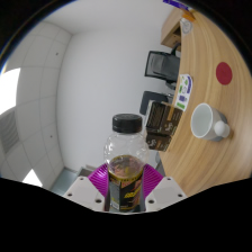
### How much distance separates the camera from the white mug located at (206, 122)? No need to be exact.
22 cm

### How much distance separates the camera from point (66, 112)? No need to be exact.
183 cm

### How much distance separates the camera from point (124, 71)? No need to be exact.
151 cm

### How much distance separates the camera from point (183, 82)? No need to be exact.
43 cm

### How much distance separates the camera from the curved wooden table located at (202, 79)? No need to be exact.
27 cm

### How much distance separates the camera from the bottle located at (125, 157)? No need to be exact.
10 cm

